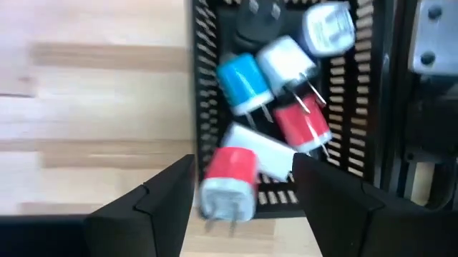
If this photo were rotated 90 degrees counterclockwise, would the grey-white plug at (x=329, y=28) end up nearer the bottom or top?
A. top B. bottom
A. top
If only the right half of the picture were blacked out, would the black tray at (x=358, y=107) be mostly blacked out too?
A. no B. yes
B. yes
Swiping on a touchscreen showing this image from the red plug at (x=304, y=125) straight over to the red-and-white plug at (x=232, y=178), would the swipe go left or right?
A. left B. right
A. left
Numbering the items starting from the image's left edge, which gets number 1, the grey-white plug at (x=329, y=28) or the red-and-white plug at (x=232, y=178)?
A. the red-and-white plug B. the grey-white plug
A. the red-and-white plug
